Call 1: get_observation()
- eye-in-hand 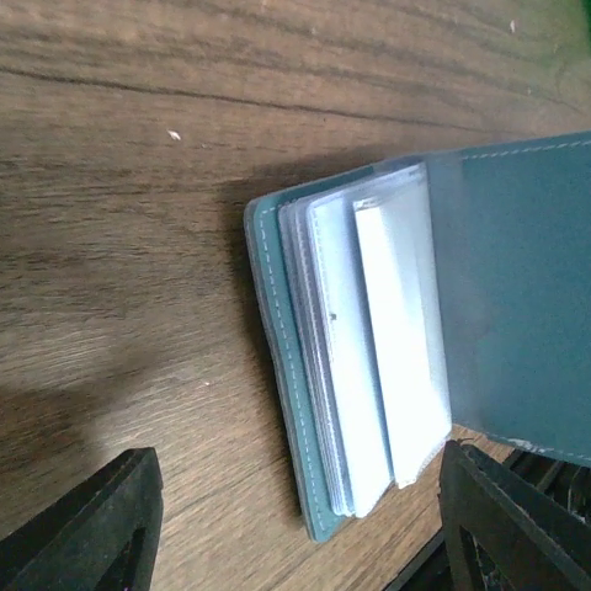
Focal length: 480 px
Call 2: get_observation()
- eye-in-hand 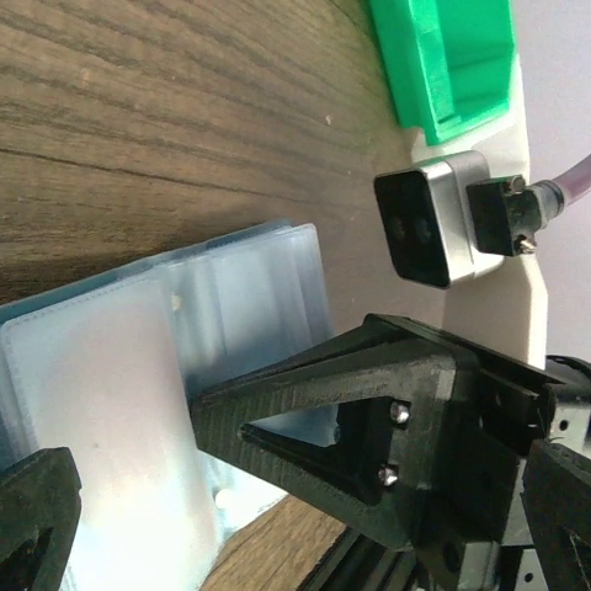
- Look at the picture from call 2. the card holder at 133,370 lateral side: left
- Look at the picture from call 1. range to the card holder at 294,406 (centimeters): 12.9
